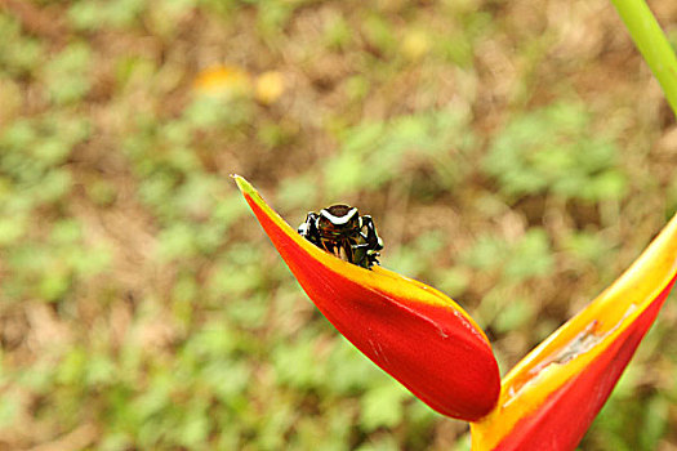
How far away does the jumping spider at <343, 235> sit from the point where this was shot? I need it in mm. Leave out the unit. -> 227
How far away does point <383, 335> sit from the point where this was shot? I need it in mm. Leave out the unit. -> 239
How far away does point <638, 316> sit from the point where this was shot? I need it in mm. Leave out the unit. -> 252
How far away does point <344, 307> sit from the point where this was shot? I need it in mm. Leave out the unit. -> 235
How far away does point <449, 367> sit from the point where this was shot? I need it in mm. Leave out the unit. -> 244
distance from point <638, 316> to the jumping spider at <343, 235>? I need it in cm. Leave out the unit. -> 7.0
